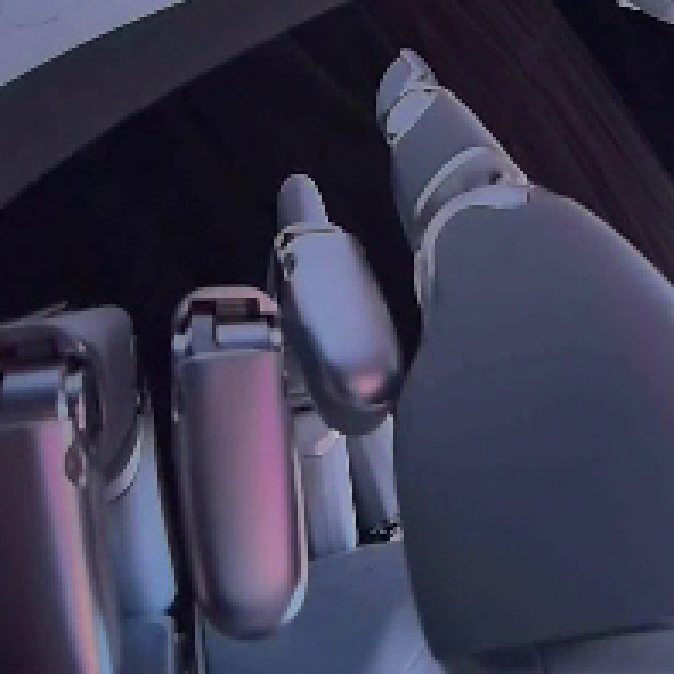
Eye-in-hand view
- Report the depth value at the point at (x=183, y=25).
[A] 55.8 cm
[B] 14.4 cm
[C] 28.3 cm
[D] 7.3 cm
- C
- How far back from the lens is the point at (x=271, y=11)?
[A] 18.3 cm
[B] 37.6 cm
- B
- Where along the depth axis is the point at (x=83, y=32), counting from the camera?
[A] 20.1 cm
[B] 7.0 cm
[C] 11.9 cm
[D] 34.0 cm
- A
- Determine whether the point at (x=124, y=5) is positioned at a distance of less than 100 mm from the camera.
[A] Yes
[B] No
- B
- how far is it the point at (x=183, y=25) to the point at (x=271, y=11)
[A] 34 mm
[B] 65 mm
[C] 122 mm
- C
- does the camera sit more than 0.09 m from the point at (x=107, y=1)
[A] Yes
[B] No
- A
